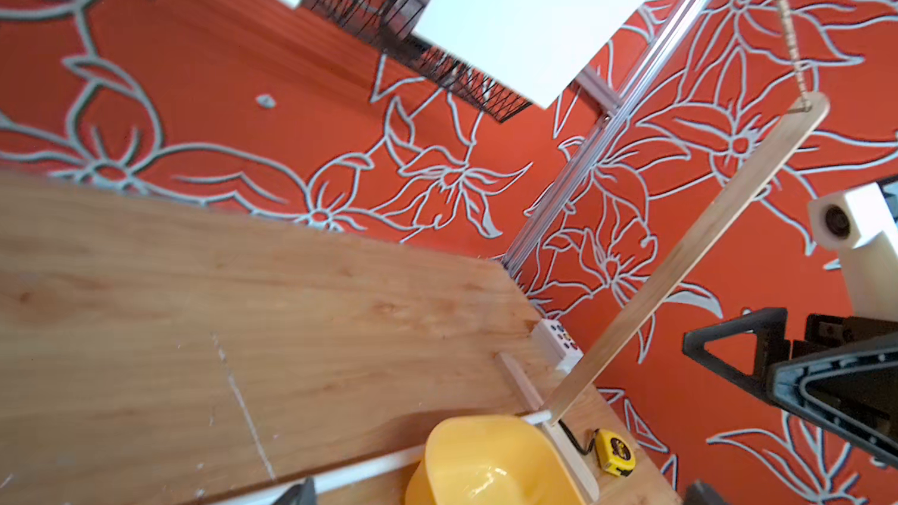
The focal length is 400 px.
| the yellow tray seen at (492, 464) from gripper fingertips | 36.5 cm |
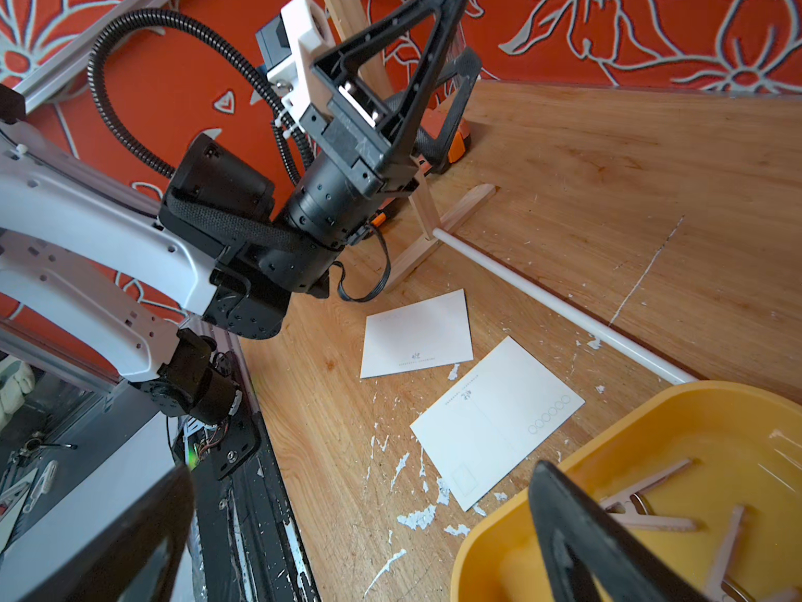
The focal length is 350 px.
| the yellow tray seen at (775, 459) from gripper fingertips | 31.4 cm |
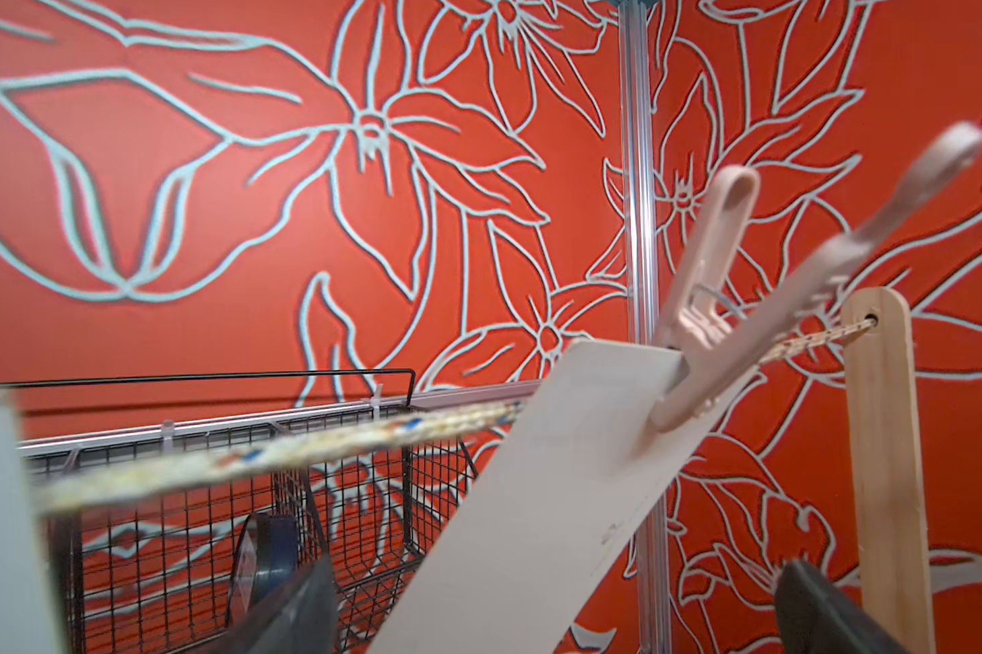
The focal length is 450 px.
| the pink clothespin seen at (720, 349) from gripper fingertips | 5.9 cm |
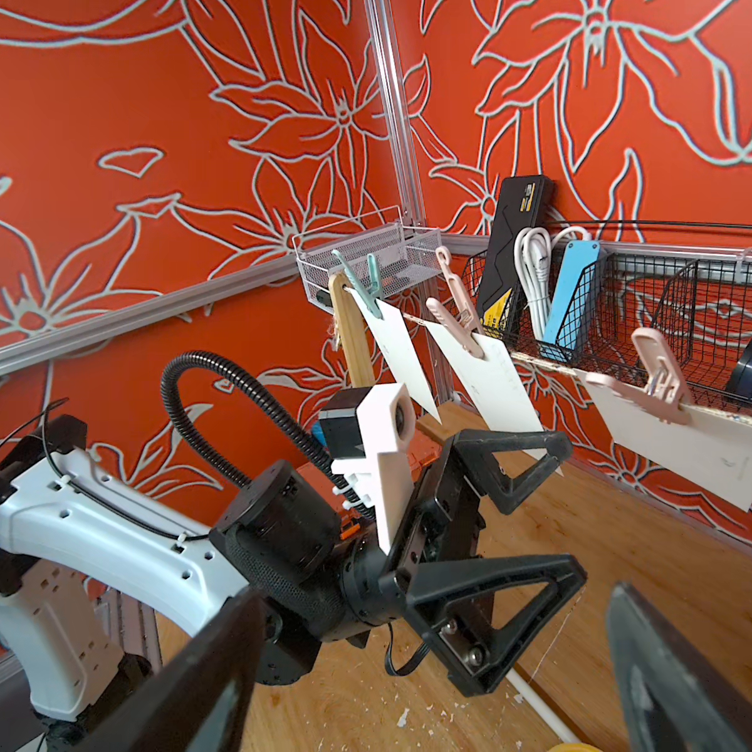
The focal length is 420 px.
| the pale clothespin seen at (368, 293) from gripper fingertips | 33.6 cm |
